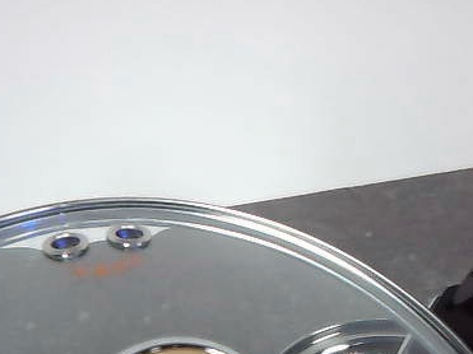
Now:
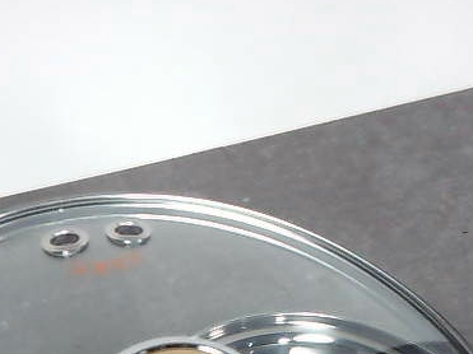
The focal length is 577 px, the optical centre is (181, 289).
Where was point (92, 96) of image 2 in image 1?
[236, 135]
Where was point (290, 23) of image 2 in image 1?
[422, 78]
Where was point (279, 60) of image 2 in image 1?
[409, 111]
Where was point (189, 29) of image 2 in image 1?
[328, 81]
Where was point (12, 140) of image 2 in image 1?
[163, 169]
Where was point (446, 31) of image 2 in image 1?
out of view
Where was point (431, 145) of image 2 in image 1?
out of view
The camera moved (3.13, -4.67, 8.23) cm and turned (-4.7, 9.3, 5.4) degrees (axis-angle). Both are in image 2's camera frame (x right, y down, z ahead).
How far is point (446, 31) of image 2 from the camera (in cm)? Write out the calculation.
In image 1: out of view, so can't triangulate
Depth by eye: about 85.2 cm
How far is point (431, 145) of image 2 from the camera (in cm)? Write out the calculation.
In image 1: out of view, so can't triangulate
Depth by eye: about 83.8 cm
